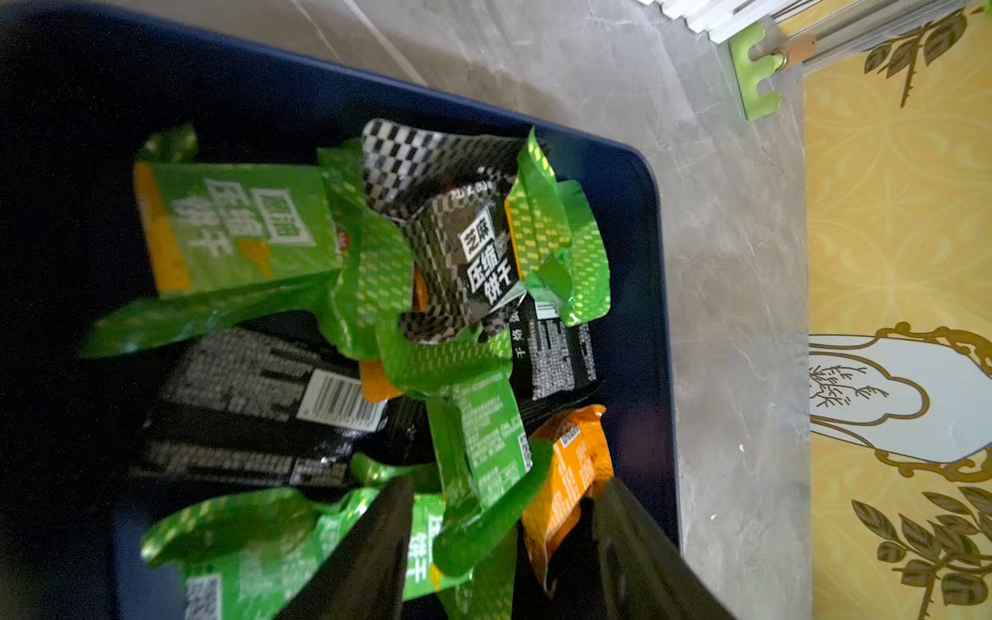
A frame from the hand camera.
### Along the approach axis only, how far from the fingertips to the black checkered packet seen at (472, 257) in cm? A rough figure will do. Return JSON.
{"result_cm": 5}

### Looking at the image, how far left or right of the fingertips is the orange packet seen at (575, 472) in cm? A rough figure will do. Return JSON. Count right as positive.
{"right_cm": 4}

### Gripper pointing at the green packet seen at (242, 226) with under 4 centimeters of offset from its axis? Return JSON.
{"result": false}

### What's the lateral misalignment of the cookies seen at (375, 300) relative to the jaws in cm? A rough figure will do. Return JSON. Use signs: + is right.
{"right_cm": -4}

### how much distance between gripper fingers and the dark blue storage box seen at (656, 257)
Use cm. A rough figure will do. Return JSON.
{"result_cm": 12}

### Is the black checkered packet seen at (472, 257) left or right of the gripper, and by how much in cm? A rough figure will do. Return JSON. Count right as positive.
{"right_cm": -1}

